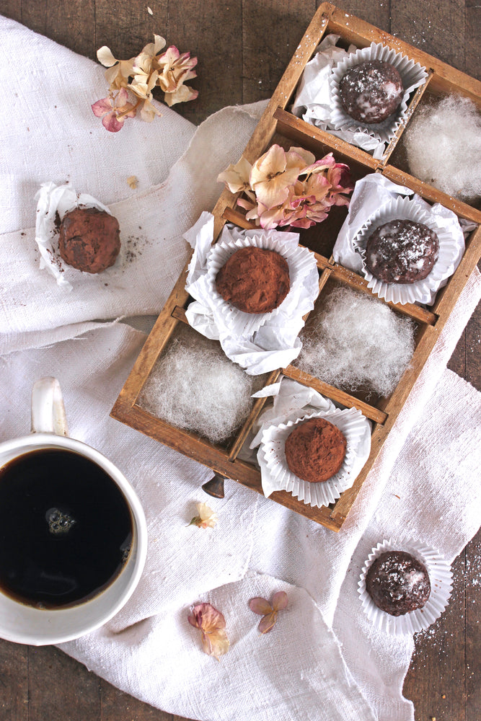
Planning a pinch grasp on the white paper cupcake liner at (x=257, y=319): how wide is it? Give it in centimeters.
4.5 cm

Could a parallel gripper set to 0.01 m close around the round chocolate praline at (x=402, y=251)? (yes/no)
No

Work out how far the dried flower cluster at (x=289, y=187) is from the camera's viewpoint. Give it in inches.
12.6 in

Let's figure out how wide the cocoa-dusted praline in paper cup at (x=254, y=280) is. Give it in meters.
0.029 m

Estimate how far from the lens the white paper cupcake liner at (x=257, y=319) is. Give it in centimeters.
32.7 cm

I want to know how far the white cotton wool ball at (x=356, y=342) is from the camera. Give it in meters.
0.337 m

